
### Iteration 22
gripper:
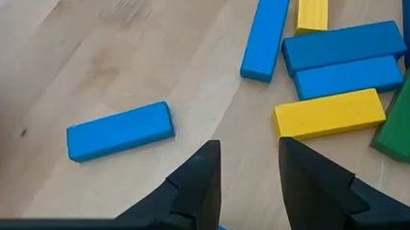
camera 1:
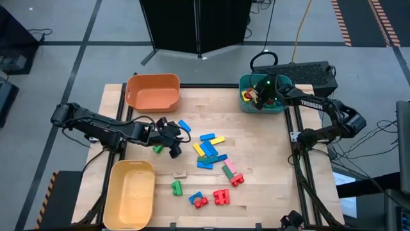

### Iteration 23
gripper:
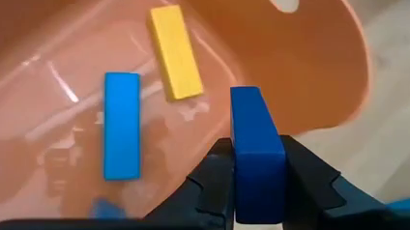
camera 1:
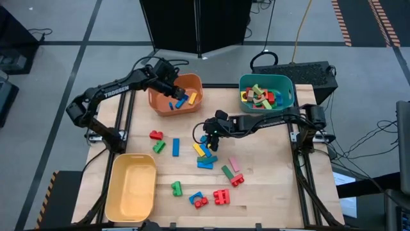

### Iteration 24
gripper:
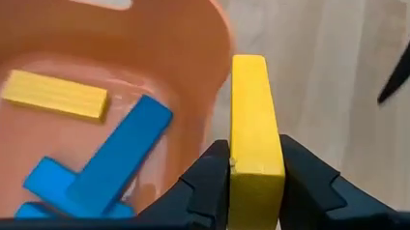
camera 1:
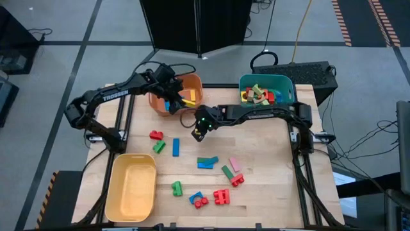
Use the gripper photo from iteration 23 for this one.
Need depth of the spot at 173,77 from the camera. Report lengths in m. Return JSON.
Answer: {"answer_m": 0.24}
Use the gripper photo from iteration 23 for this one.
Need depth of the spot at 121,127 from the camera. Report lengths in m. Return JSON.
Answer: {"answer_m": 0.22}
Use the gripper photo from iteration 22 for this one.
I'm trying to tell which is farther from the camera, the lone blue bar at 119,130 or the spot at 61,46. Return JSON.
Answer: {"answer": "spot at 61,46"}
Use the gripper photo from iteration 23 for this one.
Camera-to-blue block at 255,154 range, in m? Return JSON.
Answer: {"answer_m": 0.09}
